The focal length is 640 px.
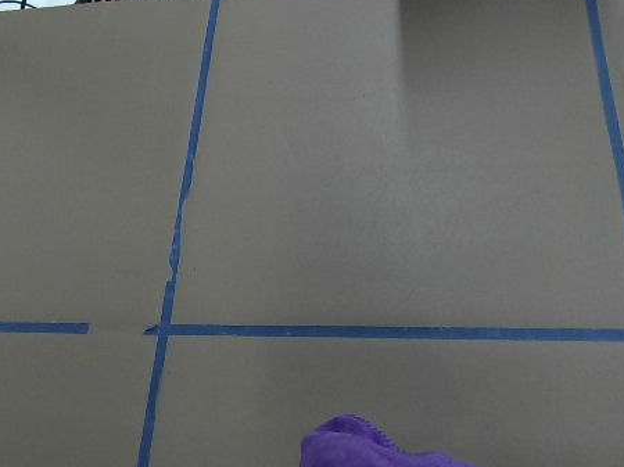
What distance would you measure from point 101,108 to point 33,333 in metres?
0.249

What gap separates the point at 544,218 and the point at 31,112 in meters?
0.541

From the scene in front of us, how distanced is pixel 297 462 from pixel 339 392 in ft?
0.204

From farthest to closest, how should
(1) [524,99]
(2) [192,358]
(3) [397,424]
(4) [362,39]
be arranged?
(4) [362,39] → (1) [524,99] → (2) [192,358] → (3) [397,424]

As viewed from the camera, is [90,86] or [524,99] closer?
[524,99]

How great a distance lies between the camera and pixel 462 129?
61.5cm

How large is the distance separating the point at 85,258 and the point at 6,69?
28.1 centimetres

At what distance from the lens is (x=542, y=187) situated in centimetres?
58.0

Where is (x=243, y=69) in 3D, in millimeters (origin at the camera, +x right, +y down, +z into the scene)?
(-74, -176, 677)

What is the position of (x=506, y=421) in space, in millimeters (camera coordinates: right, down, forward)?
(148, 143, 505)

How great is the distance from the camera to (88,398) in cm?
55.1

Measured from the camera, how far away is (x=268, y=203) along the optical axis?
0.609 m

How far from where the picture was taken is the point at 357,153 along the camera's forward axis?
61.9 centimetres

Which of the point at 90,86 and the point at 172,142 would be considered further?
the point at 90,86

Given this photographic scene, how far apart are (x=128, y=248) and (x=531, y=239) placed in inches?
14.44

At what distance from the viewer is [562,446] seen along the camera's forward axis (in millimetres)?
493

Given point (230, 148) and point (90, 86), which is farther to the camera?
point (90, 86)

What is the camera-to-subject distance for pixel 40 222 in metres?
0.632

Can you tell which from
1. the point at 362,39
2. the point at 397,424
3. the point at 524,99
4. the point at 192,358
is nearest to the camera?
the point at 397,424

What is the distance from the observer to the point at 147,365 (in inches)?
21.93

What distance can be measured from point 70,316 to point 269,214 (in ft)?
0.680

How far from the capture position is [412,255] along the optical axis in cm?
56.9

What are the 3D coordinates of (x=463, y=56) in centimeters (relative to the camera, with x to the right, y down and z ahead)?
(15.3, -18.0, 64.8)
